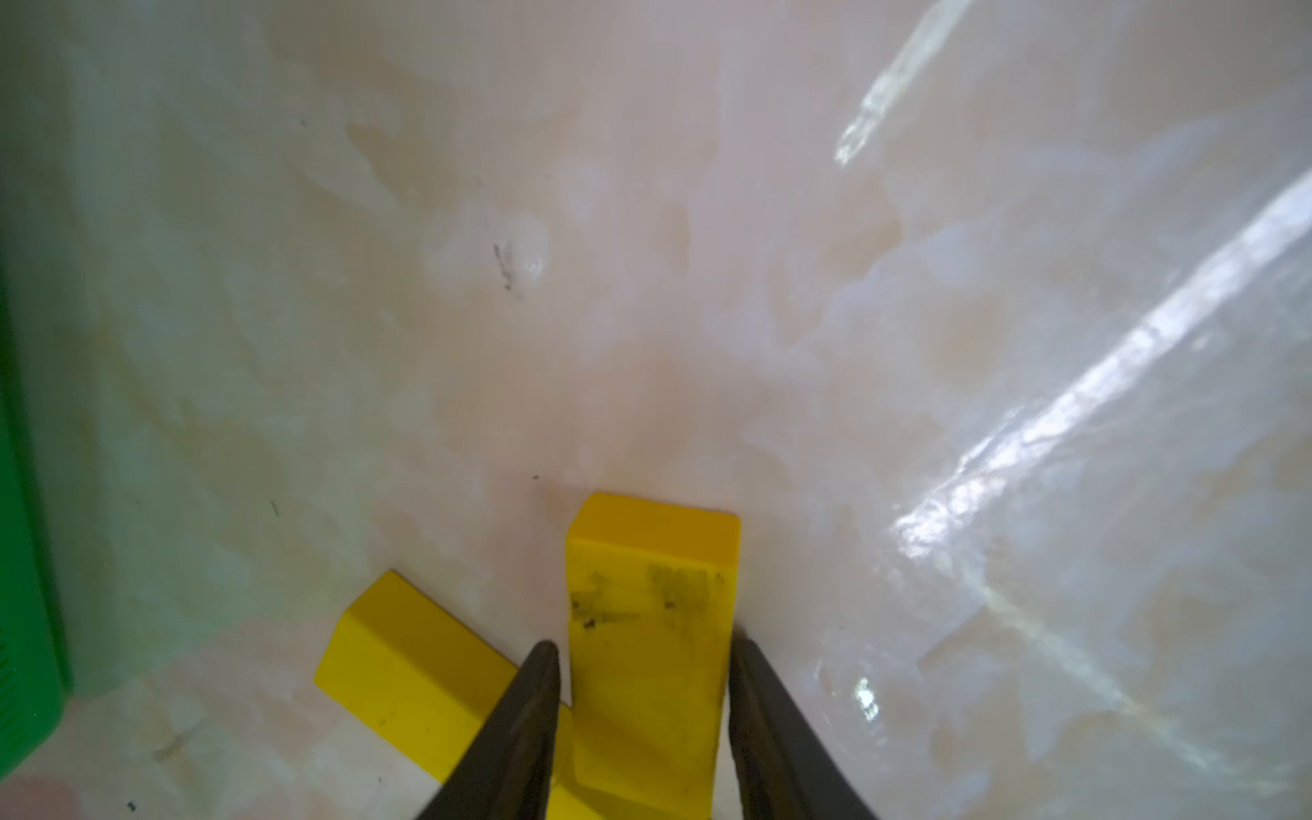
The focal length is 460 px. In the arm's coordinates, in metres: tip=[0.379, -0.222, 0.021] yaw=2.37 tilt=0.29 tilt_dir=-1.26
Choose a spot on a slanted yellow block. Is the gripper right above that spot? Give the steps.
Slanted yellow block: pixel (650, 568)
Spot straight below the gripper: (649, 662)
Error right in the image ≈ 0.003 m
Error up in the image ≈ 0.028 m
Image right, in the arm's axes = (cos(yaw), sin(yaw)) = (cos(2.37), sin(2.37)) = (-0.717, 0.697)
Image up, in the arm's axes = (-sin(yaw), cos(yaw)) = (-0.697, -0.717)
Move = error right × image right + error up × image up = 0.003 × (-0.717, 0.697) + 0.028 × (-0.697, -0.717) = (-0.022, -0.018) m
Goal = tip + move = (0.379, -0.222) + (-0.022, -0.018) = (0.357, -0.240) m
Distance to move = √((-0.022)² + (-0.018)²) = 0.028 m
Lined up (within 0.02 m)? 0.028 ≥ 0.02, so no
